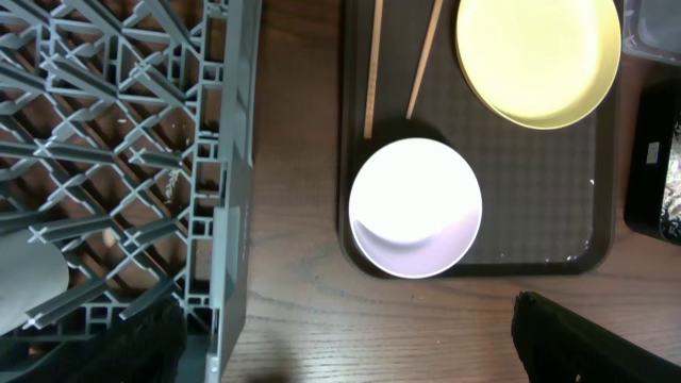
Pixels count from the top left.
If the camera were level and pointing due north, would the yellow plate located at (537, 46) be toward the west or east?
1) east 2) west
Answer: 1) east
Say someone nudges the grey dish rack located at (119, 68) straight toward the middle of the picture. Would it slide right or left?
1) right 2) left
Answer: 1) right
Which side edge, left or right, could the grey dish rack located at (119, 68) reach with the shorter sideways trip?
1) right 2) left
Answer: 2) left
